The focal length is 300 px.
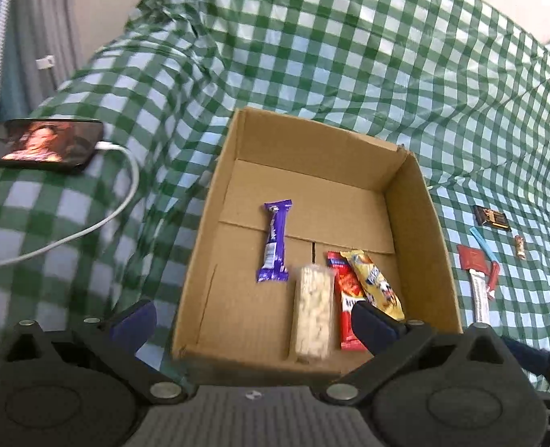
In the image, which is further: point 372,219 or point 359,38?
point 359,38

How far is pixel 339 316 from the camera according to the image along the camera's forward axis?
13.64 inches

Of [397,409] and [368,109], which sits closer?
[397,409]

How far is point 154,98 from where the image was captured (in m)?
0.397

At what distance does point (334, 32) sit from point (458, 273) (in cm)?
54.3

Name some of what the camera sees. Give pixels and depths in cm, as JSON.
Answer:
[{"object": "phone", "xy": [43, 144], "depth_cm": 24.3}, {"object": "pale rice bar", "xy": [312, 314], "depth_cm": 31.9}, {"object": "purple bar", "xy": [275, 240], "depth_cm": 37.7}, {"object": "open cardboard box", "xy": [413, 186], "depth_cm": 41.9}, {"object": "red packet", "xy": [345, 295], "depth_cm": 36.1}, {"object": "yellow packet", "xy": [377, 284], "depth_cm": 35.2}]

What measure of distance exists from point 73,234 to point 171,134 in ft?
0.982

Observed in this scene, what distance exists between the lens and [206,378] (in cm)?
25.7

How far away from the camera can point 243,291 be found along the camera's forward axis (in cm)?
35.0

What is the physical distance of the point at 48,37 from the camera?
0.530m

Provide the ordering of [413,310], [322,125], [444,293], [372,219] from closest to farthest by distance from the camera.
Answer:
1. [444,293]
2. [413,310]
3. [322,125]
4. [372,219]

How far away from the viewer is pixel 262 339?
1.047 ft

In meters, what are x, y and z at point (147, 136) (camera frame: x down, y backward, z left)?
(-0.118, -0.369, 0.171)

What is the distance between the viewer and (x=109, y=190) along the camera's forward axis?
29.3 centimetres

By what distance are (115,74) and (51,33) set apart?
0.523 metres

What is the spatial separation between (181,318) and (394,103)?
57.9cm

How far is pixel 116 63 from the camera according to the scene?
0.382m

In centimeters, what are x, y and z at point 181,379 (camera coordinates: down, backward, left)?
(17.8, -29.7, 10.4)
